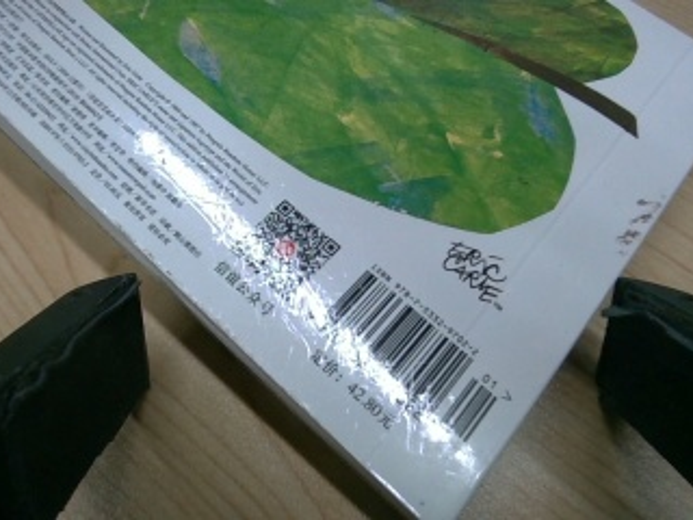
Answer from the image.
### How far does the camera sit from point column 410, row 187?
about 98 mm

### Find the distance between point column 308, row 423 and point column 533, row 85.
about 90 mm

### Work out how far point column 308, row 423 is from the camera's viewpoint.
about 83 mm

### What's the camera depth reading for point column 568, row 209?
about 98 mm

